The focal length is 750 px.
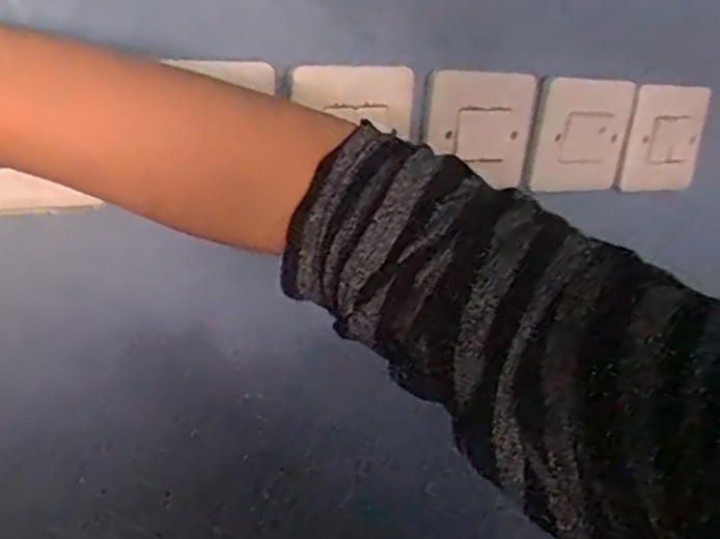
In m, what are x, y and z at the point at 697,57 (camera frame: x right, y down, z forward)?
(0.251, -0.158, 0.560)

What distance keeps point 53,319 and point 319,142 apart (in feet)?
0.65

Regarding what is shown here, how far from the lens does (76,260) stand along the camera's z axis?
40.4 cm

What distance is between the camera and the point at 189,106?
301 mm

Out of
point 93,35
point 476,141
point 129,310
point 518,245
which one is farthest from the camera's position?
point 476,141

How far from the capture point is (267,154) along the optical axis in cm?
30.6

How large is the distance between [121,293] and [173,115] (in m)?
0.15

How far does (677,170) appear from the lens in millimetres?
588

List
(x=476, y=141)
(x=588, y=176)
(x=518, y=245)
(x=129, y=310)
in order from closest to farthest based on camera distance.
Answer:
1. (x=518, y=245)
2. (x=129, y=310)
3. (x=476, y=141)
4. (x=588, y=176)

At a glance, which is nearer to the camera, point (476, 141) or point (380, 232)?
point (380, 232)

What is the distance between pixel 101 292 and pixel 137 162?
0.438 ft

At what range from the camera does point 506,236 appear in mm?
296

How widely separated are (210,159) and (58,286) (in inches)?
6.07

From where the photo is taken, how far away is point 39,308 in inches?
16.20

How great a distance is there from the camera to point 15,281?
15.76 inches

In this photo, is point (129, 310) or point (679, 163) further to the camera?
point (679, 163)

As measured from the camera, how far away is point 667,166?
1.911 ft

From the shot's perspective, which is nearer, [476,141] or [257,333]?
[257,333]

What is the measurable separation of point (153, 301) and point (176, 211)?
11.7 centimetres

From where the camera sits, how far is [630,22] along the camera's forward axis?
507 millimetres

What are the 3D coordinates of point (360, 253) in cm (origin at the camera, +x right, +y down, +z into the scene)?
(0.0, -0.6, 30.0)

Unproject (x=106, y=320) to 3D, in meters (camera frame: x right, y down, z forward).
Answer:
(-0.143, 0.029, 0.425)

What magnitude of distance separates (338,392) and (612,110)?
0.28 meters
